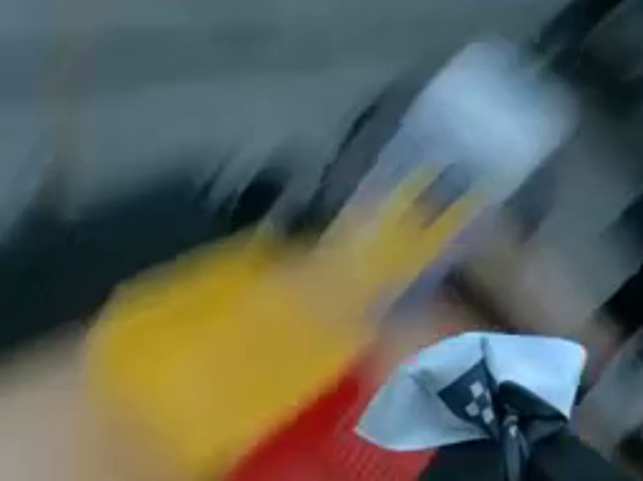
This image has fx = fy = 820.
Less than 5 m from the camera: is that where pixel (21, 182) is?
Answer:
Yes.
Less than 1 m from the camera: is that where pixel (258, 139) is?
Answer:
No.
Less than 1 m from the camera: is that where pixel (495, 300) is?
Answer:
Yes.
